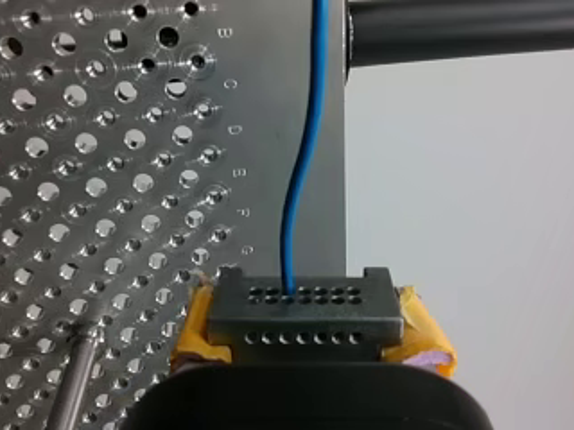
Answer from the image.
> what is distance of the point at (207, 228) to the camera
A) 4.6 inches
B) 10.1 inches
B
> Does the point at (409, 239) appear deeper in the image than the point at (56, 174)?
A) Yes
B) No
A
> What's the depth to the point at (11, 382)?
A) 10.9 inches
B) 21.5 inches
A
> which is nearer, the point at (110, 300) or the point at (495, 337)
A) the point at (110, 300)
B) the point at (495, 337)
A
> Depth reading at the point at (104, 210)?
A) 5.6 inches
B) 9.7 inches
C) 3.3 inches
B
> distance the point at (207, 228) and the point at (110, 300)
A) 2.4 inches
B) 1.1 inches
A
> Distance from the point at (11, 382) to the point at (409, 239)?
A) 60.6 inches
B) 30.9 inches
B
